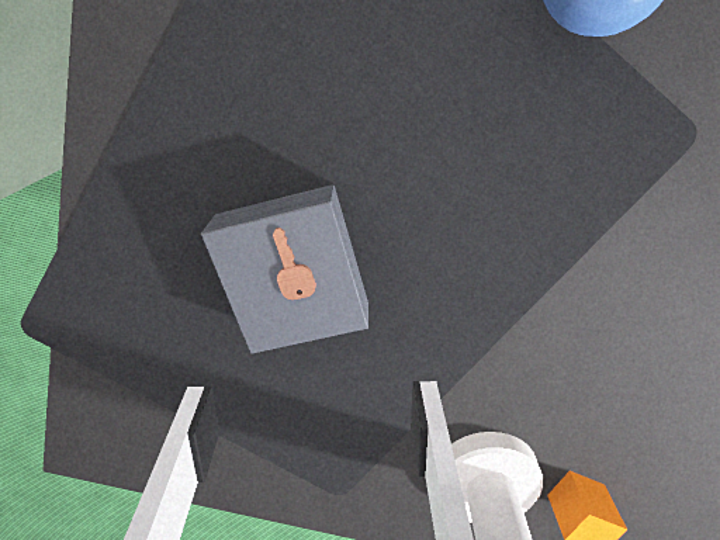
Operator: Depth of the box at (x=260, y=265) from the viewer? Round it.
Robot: about 35 centimeters
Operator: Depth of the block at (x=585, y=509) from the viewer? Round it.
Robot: about 44 centimeters
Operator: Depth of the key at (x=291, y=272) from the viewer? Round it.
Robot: about 34 centimeters
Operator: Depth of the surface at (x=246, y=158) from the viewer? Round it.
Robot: about 35 centimeters
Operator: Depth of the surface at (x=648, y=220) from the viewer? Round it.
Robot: about 37 centimeters
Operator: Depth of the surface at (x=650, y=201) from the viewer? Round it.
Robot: about 37 centimeters
